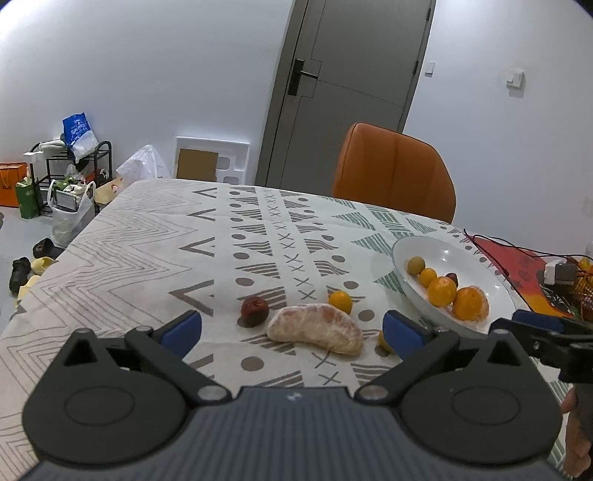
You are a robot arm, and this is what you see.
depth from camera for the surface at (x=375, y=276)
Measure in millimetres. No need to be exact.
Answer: 344 mm.
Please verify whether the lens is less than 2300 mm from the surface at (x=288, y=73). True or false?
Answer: True.
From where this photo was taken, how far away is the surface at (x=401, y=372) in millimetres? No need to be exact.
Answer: 69 mm.
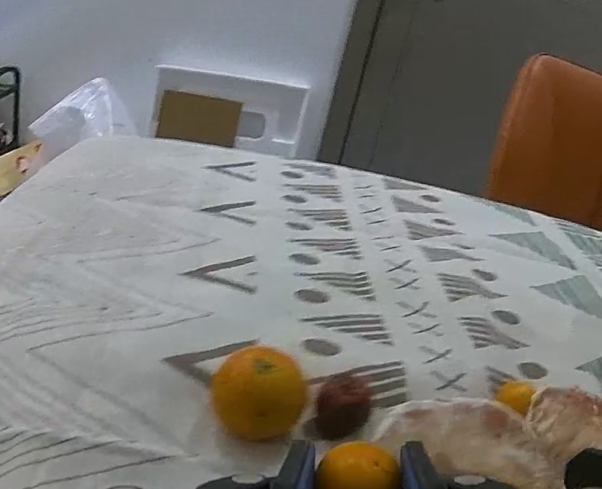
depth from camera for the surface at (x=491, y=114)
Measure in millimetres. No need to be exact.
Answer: 1685 mm.
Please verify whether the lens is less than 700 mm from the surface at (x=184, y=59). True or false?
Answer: False.
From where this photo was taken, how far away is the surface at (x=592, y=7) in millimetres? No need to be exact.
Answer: 1509 mm.
